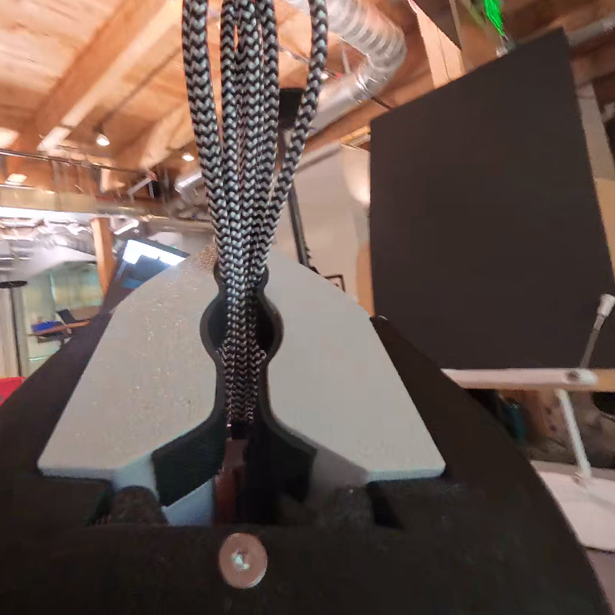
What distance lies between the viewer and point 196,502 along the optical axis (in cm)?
10.3

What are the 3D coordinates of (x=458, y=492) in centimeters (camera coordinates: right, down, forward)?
(2.1, 2.7, 6.8)

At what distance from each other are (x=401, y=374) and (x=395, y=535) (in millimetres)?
33

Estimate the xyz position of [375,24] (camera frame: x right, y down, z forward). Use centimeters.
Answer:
(40.7, -183.1, 264.1)

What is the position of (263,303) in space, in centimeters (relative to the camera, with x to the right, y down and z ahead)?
(-1.2, -0.1, 10.2)

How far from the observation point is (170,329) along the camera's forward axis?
0.087m

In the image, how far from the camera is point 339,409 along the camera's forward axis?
7.7 centimetres

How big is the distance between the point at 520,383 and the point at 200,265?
1.642 ft

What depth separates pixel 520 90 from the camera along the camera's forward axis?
0.591 metres

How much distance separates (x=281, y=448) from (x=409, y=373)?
0.099 ft

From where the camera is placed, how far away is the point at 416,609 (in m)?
0.052

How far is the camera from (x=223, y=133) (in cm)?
9.3

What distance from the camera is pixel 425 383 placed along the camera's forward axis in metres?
0.085

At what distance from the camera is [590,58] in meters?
5.352

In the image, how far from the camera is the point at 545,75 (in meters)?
0.576
